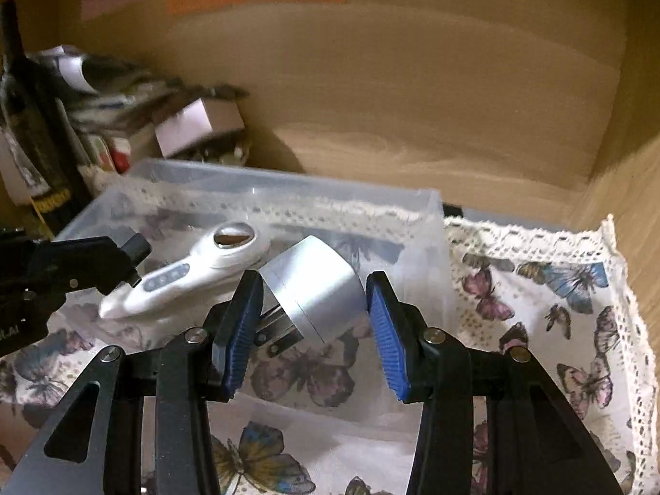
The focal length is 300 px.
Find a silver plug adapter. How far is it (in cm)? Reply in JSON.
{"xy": [315, 292], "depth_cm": 9.8}
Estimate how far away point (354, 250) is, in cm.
25.3
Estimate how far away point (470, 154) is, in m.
0.287
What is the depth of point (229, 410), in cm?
14.6
